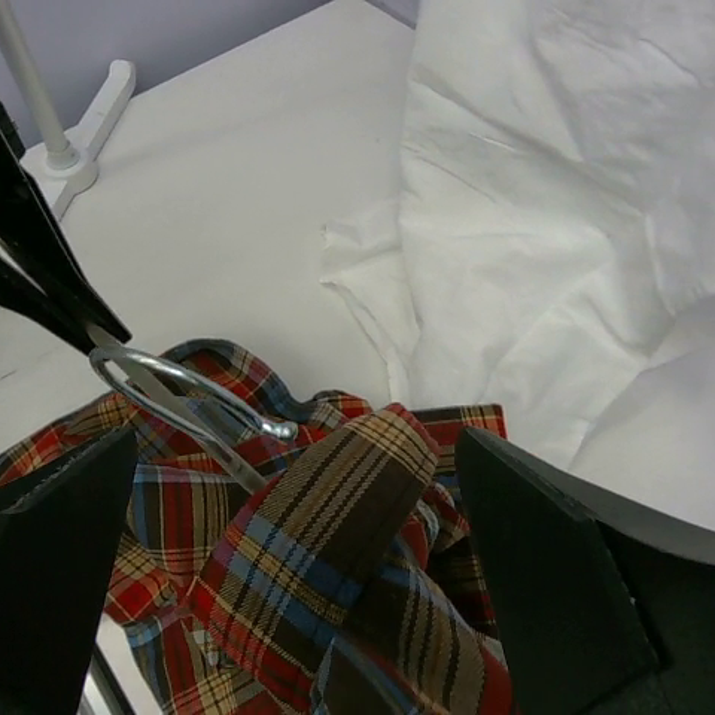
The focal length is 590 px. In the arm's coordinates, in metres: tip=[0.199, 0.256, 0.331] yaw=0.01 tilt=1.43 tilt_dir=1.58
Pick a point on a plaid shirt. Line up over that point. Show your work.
Plaid shirt: pixel (325, 592)
Going straight down, the gripper lands at: (300, 492)
Offset right in the image ≈ 0.007 m
Offset up in the image ≈ -0.028 m
Image right, in the arm's axes = (cos(yaw), sin(yaw)) = (cos(0.01), sin(0.01)) = (1.000, 0.010)
Image up, in the arm's axes = (-sin(yaw), cos(yaw)) = (-0.010, 1.000)
Move = offset right × image right + offset up × image up = 0.007 × (1.000, 0.010) + (-0.028) × (-0.010, 1.000) = (0.007, -0.028) m
New position = tip + move = (0.199, 0.256) + (0.007, -0.028) = (0.206, 0.228) m
Distance to move = √(0.007² + (-0.028)²) = 0.029 m
Lined up before the move (within 0.02 m)? 0.029 ≥ 0.02, so no
